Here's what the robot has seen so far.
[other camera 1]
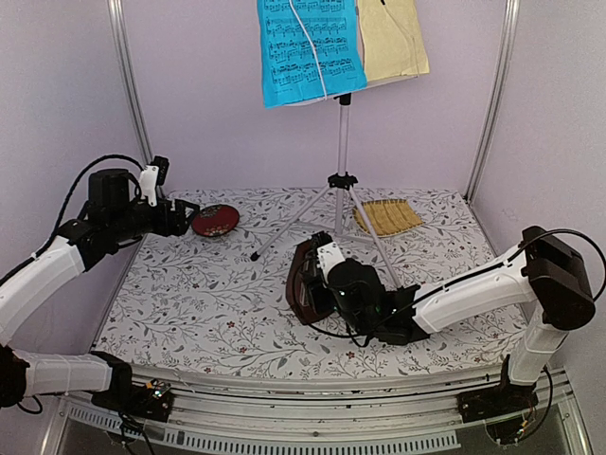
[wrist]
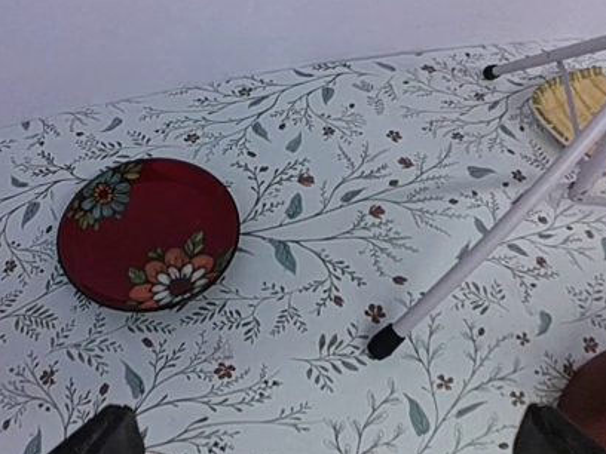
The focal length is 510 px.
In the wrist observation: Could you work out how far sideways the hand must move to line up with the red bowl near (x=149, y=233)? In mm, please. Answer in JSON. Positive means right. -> {"right_mm": -154}
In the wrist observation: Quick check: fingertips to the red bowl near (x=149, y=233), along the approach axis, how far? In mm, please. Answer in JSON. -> {"estimate_mm": 293}
